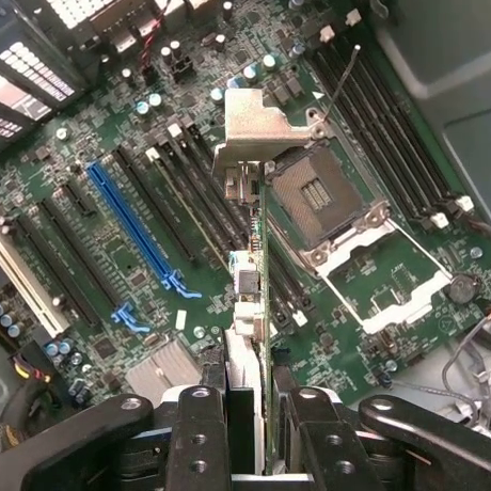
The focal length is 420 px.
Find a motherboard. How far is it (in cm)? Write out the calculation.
Pixel: (100, 228)
Edges: (49, 357), (410, 100)
Size in the image = √((410 - 49)² + (357 - 100)²) = 443 px
Real size ≈ 30.6 cm
Depth = focal length × real size / size in the image = 420 × 30.6 / 443 = 29.0 cm
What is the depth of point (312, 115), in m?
0.287
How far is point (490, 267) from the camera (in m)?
0.300
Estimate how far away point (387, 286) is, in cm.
29.8
